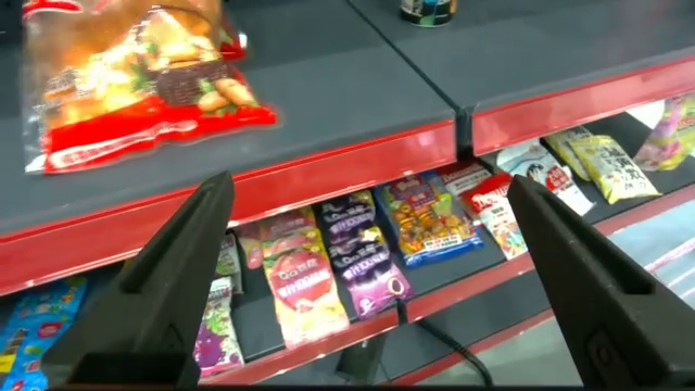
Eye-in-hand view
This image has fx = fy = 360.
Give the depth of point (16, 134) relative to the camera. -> 12.0 inches
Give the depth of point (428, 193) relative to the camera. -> 29.9 inches
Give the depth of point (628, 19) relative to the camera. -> 17.6 inches
